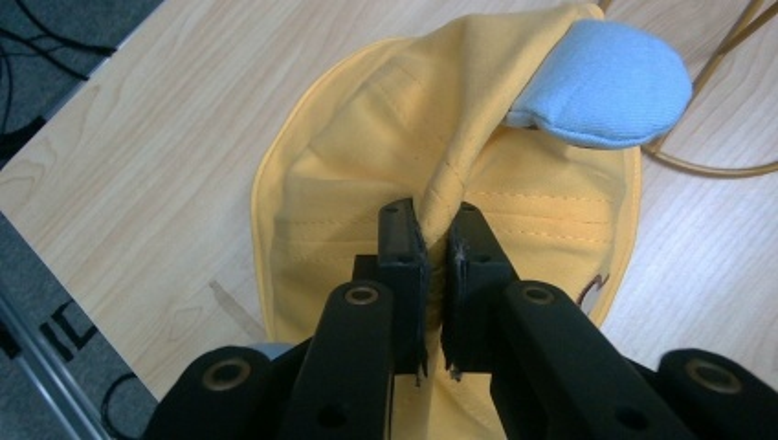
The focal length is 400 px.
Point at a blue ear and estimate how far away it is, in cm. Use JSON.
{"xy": [606, 94], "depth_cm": 9.4}
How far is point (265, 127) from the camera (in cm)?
28.7
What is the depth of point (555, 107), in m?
0.095
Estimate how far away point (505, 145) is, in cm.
13.6
